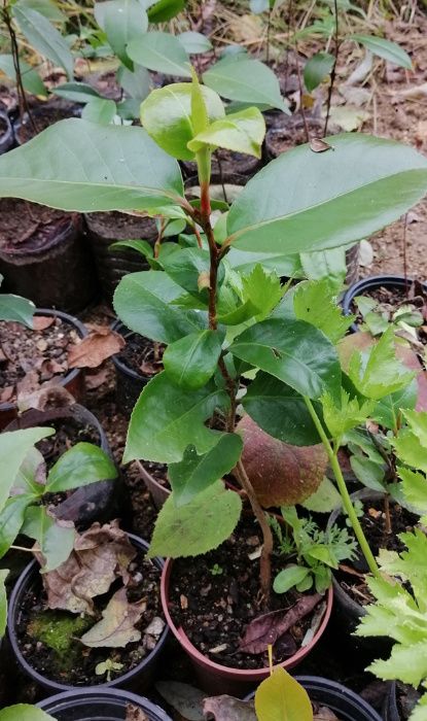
Q: width of the green leaf at [291, 355]? In cm, please.
A: 3.7cm
Q: The plant stem at [345, 492] to the green leaf at [291, 355], how far? In cm, please.
A: 10.5cm
Q: Looking at the picture, what's the actual width of the black plastic pot at [52, 686]? In cm, please.
A: 12.5cm
Q: Give me the width of the plastic plant pot at [225, 674], please. In cm, please.
A: 10.8cm
Q: What is the depth value of the plant stem at [345, 492]? In cm, please.
A: 64.1cm
